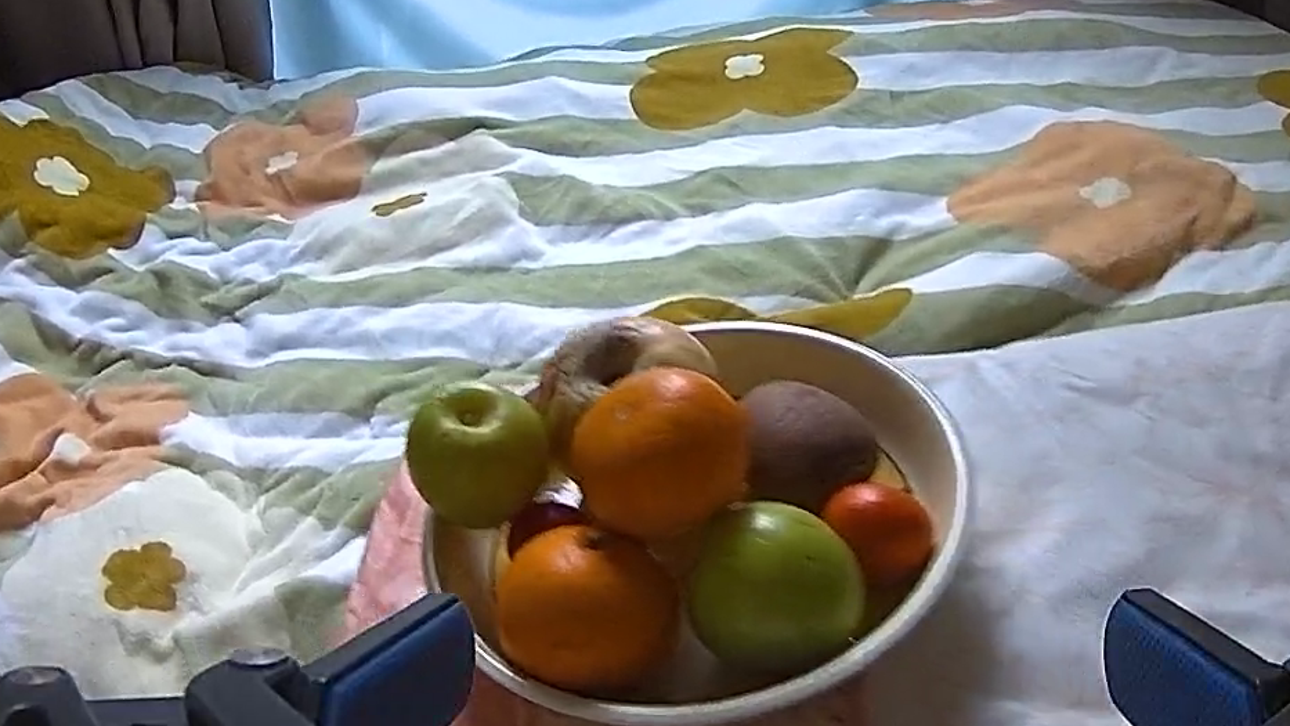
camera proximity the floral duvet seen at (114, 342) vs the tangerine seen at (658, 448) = The tangerine
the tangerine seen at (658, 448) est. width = 0.058m
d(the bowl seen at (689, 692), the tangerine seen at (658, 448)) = 0.080m
